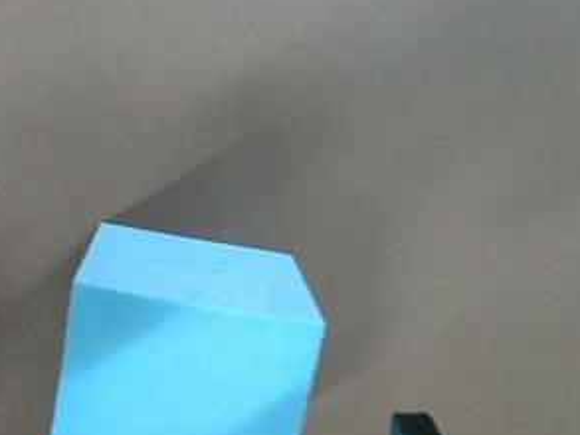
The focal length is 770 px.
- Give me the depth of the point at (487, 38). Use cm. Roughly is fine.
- 24 cm
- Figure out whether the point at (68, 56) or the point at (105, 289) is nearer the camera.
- The point at (105, 289)
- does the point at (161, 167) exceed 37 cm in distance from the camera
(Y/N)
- N
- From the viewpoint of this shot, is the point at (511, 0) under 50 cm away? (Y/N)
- Y
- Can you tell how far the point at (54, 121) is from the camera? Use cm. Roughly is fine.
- 22 cm
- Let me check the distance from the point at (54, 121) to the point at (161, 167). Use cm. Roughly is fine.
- 4 cm
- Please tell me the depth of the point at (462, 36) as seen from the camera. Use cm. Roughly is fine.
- 23 cm
